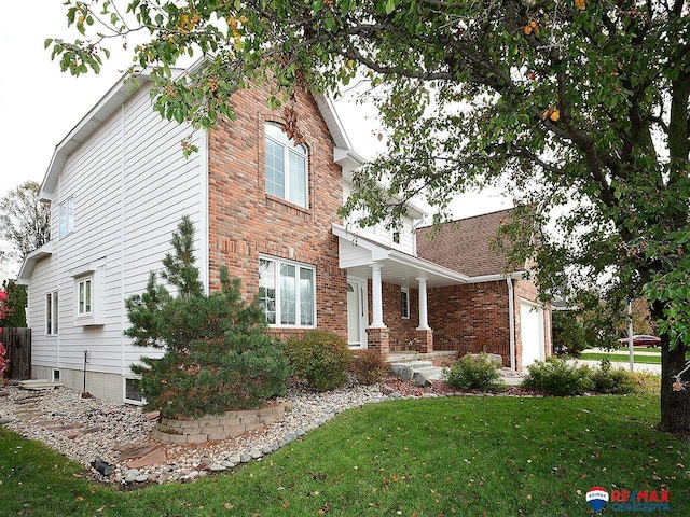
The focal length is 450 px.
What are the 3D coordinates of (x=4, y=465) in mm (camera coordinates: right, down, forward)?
(-4426, 2700, 5828)

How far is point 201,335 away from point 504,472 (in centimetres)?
447

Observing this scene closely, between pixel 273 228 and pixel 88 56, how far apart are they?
662 cm

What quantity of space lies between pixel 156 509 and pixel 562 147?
767 centimetres

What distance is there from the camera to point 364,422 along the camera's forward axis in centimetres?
671

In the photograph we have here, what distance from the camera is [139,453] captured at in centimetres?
611

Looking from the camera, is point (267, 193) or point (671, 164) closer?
point (671, 164)

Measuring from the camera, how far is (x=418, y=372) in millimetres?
11273

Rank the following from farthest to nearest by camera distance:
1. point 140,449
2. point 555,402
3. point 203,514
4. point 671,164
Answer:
point 555,402
point 140,449
point 671,164
point 203,514

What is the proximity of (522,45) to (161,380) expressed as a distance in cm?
640

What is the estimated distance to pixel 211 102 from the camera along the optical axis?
4.27 metres

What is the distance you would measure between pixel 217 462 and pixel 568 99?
6.09 meters

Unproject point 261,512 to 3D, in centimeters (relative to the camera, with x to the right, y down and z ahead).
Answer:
(-82, 249, 440)

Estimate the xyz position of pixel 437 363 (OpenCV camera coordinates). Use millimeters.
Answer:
(3034, 3460, 14742)

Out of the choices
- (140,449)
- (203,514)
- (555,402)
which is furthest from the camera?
(555,402)

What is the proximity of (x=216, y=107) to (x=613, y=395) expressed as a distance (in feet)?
33.2

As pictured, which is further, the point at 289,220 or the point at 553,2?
the point at 289,220

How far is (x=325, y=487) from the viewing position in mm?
4812

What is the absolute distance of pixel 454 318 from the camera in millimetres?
17062

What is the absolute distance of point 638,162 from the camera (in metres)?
5.25

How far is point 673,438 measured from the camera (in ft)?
19.9

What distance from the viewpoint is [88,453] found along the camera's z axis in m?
6.54
